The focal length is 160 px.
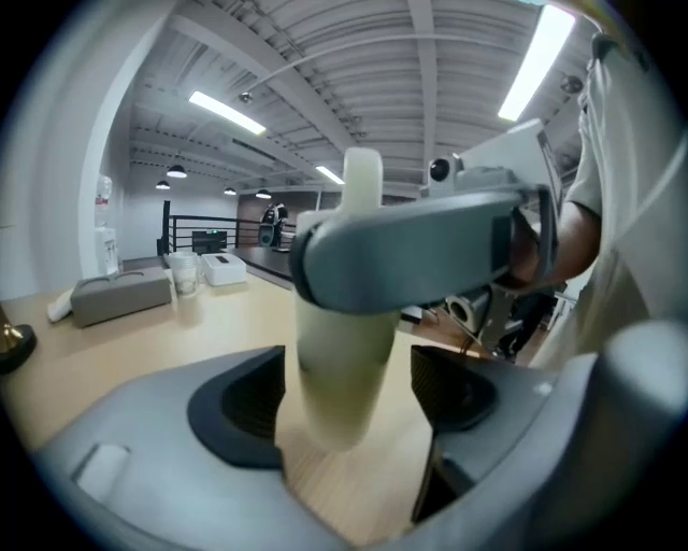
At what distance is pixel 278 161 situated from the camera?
3.746 m

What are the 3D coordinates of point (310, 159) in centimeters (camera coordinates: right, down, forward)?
(-92.8, -288.6, 378.1)

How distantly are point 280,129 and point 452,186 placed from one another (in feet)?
12.533

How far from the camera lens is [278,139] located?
2.850 m

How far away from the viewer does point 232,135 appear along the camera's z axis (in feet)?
7.239

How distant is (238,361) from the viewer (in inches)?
2.21

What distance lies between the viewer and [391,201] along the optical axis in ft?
13.382

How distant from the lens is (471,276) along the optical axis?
0.056m

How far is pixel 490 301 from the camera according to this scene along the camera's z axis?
10.2 centimetres

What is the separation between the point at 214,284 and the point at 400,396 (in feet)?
1.761

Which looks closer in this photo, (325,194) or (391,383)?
(391,383)

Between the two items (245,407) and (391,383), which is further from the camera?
(391,383)

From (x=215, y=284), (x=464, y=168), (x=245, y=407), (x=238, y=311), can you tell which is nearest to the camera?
(x=245, y=407)

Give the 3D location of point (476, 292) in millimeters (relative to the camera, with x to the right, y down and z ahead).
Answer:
(103, 18, 106)

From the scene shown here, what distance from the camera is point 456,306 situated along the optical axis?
0.389 ft

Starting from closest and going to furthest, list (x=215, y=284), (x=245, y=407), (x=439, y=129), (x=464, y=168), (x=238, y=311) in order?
1. (x=245, y=407)
2. (x=464, y=168)
3. (x=238, y=311)
4. (x=215, y=284)
5. (x=439, y=129)

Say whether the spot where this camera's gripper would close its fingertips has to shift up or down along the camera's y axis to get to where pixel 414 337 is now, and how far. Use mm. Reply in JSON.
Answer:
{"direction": "down", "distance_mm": 110}

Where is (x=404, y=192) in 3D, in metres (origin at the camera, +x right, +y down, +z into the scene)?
(1.571, -2.020, 3.907)

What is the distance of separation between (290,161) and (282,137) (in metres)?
0.783

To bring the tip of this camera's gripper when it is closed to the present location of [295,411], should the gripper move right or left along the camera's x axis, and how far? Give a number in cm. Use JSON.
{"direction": "left", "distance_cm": 6.6}

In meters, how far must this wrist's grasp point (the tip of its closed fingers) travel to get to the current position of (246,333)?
0.257

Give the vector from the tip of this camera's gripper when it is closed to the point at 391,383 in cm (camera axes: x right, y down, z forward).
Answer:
(6.4, 12.4, 10.4)

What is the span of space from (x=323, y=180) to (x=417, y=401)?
5.030 metres

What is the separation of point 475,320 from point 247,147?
4539 mm

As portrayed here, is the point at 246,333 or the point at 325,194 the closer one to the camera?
the point at 246,333

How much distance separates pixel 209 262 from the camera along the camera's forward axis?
1.432 ft

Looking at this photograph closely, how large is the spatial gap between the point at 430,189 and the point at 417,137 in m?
3.255
